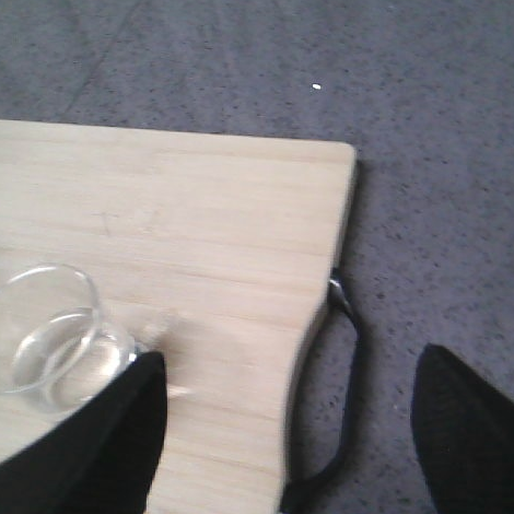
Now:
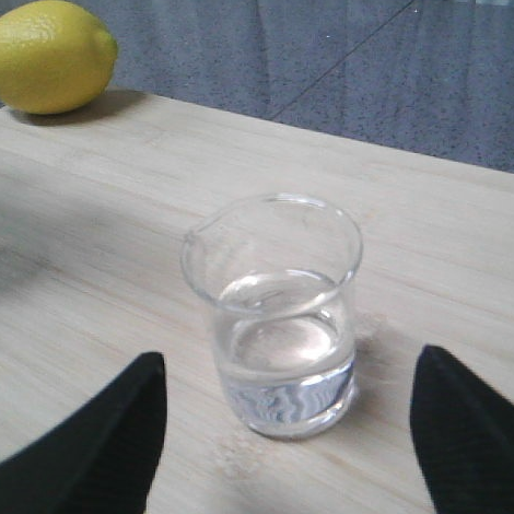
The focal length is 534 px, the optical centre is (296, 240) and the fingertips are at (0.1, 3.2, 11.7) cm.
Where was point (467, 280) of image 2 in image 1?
[238, 258]
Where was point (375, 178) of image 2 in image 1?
[161, 170]
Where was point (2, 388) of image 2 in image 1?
out of view
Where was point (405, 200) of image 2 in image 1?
[187, 189]
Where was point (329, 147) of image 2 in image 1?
[118, 142]
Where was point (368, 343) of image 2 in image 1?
[164, 338]
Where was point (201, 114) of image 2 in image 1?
out of view
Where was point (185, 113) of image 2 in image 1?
out of view
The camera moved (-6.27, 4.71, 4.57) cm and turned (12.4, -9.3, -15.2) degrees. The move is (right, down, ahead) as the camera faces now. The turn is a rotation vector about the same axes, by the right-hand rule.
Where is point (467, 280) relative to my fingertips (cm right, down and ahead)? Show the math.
Same point in image 1: (238, 258)
Lens distortion: small
With the camera's turn undone = (238, 258) rotated by (-12.4, 9.3, 15.2) degrees = (305, 370)
Shift in x = 305 - 467 = -162 px
Pixels from centre = 305 - 296 = 9 px
Depth = (focal length * move right - pixels from centre * move ahead) / shift = (534 * (-6.27) - 9 * 4.57) / (-162) = (-3348.18 - 41.13) / (-162) = -3389.31 / (-162) = 20.9 cm
Right of the camera = (x - centre x) * depth / focal length = (467 - 296) * 20.9 / 534 = 6.7 cm
Down from the camera = (y - centre y) * depth / focal length = (280 - 240) * 20.9 / 534 = 1.6 cm
From the fingertips = (right, down, depth) - fingertips = (6.7, 1.6, 20.9) - (0.1, 3.2, 11.7) = (6.6, -1.6, 9.2) cm
Between the fingers? no
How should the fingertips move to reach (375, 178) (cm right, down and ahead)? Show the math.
Same point in image 1: (161, 170)
Lens distortion: small
With the camera's turn undone = (161, 170) rotated by (-12.4, 9.3, 15.2) degrees = (258, 265)
Shift in x = 258 - 375 = -117 px
Pixels from centre = 258 - 296 = -38 px
Depth = (focal length * move right - pixels from centre * move ahead) / shift = (534 * (-6.27) - (-38) * 4.57) / (-117) = (-3348.18 - (-173.66)) / (-117) = -3174.52 / (-117) = 27.1 cm
Right of the camera = (x - centre x) * depth / focal length = (375 - 296) * 27.1 / 534 = 4.0 cm
Down from the camera = (y - centre y) * depth / focal length = (178 - 240) * 27.1 / 534 = -3.1 cm
From the fingertips = (right, down, depth) - fingertips = (4.0, -3.1, 27.1) - (0.1, 3.2, 11.7) = (3.9, -6.3, 15.4) cm
Between the fingers? no
